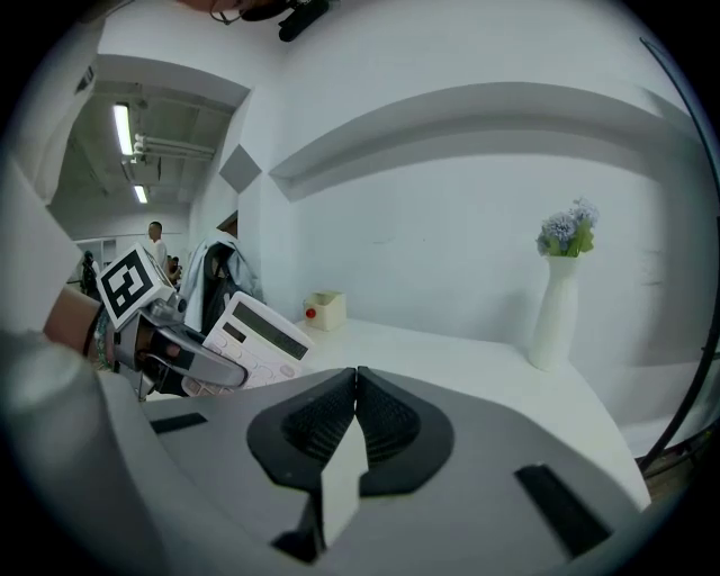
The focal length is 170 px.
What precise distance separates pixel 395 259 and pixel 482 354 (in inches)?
17.02

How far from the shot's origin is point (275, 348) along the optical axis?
0.173m

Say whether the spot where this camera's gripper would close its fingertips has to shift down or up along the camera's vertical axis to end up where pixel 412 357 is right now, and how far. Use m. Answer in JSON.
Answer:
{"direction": "down", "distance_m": 0.121}

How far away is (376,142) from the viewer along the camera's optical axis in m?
0.617

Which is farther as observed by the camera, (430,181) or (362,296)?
(362,296)

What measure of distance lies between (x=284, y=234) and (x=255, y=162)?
446mm

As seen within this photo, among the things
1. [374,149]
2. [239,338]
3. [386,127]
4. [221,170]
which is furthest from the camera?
[221,170]

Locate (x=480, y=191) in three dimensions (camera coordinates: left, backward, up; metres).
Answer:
(-0.388, -0.451, 0.303)

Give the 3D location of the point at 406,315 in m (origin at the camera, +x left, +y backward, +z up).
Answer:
(-0.170, -0.641, -0.124)

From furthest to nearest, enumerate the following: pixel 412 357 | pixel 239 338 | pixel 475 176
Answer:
pixel 475 176, pixel 412 357, pixel 239 338

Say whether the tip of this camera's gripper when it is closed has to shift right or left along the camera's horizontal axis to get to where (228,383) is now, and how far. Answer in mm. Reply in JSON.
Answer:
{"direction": "left", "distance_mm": 133}

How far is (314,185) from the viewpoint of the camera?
83.0cm

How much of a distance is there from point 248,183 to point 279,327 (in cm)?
117.7

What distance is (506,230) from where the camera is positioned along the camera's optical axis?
427 millimetres

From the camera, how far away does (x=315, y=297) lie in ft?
1.868

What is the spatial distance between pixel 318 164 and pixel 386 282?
734 mm

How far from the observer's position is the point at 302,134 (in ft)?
2.025

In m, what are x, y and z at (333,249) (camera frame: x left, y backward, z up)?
(0.141, -0.802, 0.167)

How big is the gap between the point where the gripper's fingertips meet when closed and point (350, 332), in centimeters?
41.6

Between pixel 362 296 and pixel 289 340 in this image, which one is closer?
pixel 289 340

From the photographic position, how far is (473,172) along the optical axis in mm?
453

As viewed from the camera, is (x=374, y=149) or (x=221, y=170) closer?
(x=374, y=149)

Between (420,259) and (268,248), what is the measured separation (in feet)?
2.614

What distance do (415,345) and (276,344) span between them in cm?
35.8

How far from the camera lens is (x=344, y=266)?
776 millimetres

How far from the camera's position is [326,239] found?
2.686ft

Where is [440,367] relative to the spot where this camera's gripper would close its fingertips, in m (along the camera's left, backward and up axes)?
(-0.174, -0.219, -0.128)
